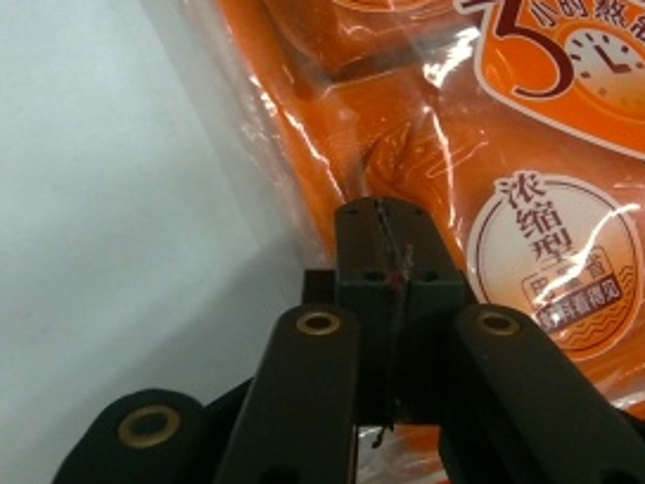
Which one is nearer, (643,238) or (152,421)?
(152,421)

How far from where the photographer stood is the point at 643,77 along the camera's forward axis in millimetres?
135

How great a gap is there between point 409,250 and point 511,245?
3.4 cm

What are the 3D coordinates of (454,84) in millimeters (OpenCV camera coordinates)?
(32, -39, 124)

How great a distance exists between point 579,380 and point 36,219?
0.11 m

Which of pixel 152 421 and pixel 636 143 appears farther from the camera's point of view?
pixel 636 143

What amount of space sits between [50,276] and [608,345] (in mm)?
118

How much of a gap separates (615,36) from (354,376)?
13.1 cm

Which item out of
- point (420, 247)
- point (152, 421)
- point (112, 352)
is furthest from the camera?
point (112, 352)

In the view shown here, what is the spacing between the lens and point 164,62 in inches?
4.72

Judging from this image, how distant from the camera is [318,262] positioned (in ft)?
0.35

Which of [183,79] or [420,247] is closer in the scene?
[420,247]

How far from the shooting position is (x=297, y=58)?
12.1cm

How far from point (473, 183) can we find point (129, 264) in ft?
0.25

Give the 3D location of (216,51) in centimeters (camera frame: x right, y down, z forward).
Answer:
(-2.5, -4.5, 12.1)

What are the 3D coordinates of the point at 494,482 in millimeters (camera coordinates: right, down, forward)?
(22, 31, 67)

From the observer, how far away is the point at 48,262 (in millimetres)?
110

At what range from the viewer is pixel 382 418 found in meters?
0.08

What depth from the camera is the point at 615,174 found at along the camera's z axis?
12.1 centimetres

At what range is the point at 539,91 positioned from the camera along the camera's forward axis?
0.416 feet

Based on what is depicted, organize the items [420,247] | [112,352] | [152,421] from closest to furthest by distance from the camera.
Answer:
[152,421], [420,247], [112,352]

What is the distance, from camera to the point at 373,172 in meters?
0.11

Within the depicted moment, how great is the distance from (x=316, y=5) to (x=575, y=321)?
0.302 ft
